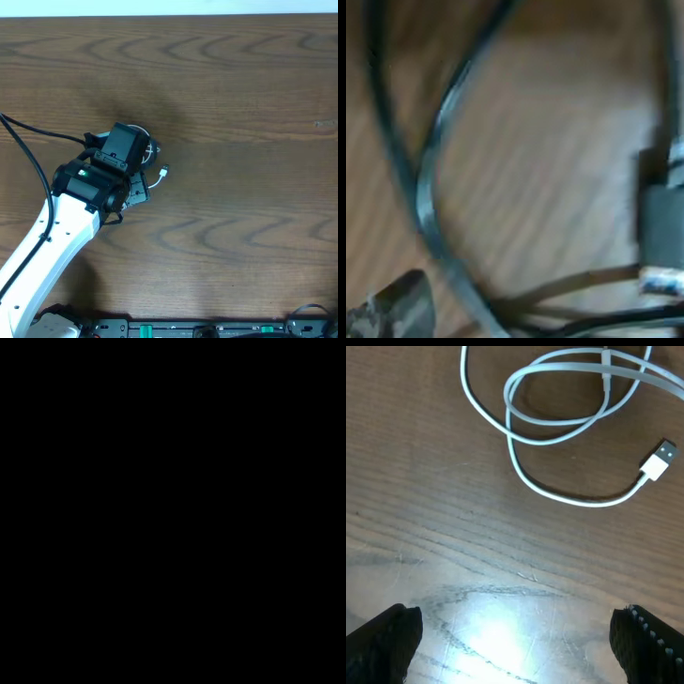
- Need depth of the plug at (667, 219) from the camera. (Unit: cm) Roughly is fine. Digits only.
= 13
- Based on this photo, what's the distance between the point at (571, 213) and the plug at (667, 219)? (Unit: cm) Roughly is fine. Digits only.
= 3
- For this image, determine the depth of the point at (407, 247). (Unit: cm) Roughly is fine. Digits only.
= 15
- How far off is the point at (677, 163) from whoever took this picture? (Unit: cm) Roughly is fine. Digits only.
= 13
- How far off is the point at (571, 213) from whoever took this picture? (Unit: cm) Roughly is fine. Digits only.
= 14
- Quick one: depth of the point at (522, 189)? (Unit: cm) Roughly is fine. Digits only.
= 14
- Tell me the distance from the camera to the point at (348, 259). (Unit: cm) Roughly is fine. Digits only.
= 16
